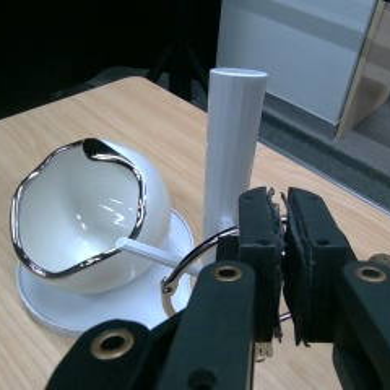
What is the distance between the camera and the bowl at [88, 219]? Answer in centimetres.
35.1 cm
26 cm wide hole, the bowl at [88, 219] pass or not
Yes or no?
yes
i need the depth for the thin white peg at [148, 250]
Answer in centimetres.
18.6 cm
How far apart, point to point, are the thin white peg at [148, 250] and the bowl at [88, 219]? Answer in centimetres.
19.7 cm
